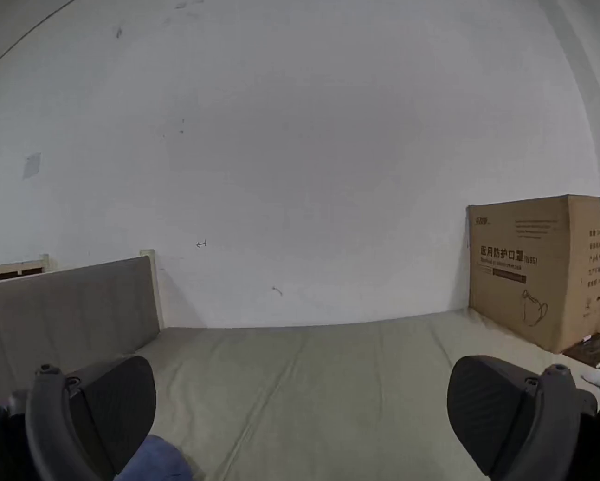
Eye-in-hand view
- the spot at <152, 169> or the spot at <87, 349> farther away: spot at <152, 169>
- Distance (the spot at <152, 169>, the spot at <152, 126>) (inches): 9
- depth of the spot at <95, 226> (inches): 45
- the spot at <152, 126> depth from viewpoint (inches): 44
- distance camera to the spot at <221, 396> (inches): 24
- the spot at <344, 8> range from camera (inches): 41
